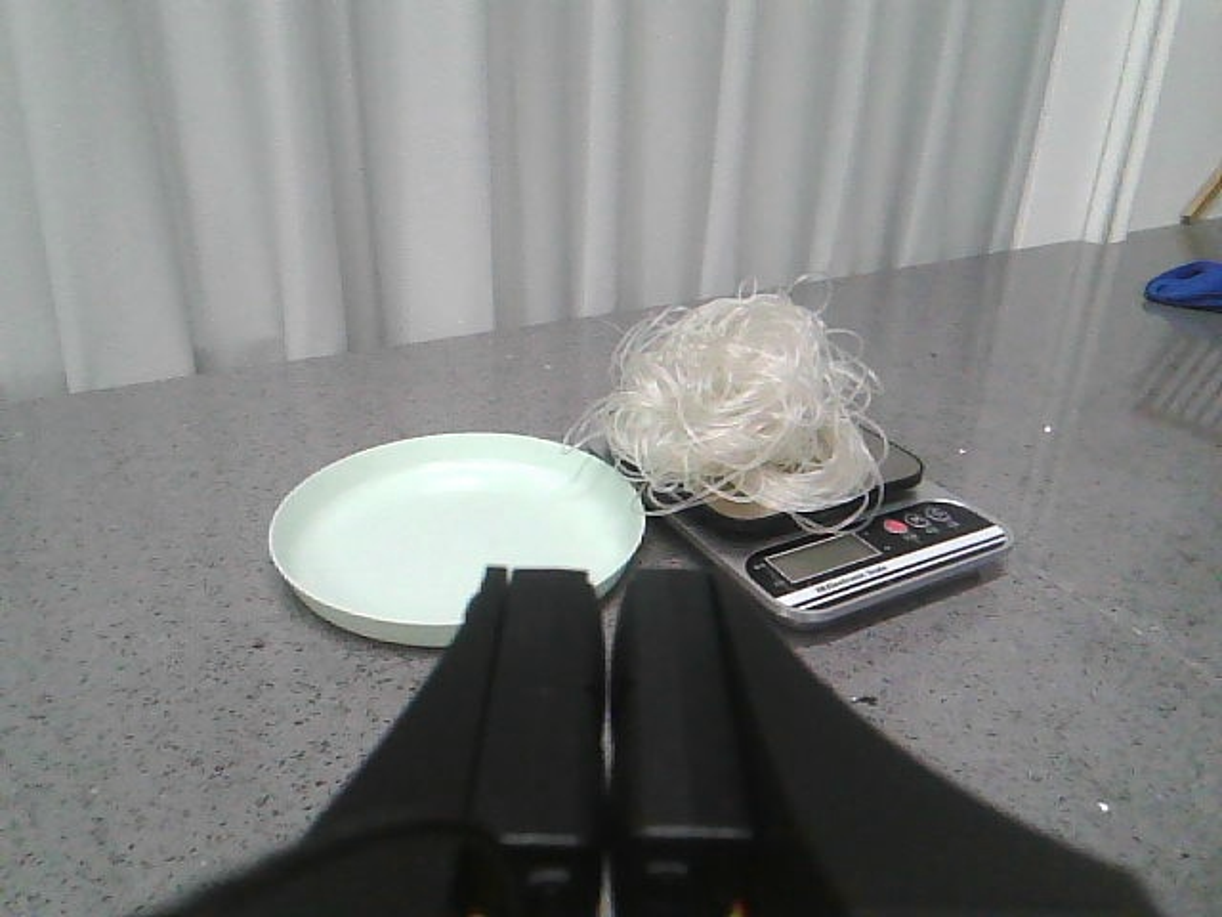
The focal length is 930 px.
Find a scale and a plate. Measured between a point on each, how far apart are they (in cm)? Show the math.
Scale: at (923, 539), depth ≈ 45.9 cm
Plate: at (388, 535), depth ≈ 48.2 cm
Gap across the image ≈ 26.7 cm
Depth gap = 48.2 − 45.9 = 2.3 cm
Distance = √(gap across the image² + depth gap²) = √(26.7² + 2.3²) = 26.8 cm
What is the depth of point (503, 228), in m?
0.790
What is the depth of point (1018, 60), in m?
1.010
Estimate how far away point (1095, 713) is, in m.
0.381
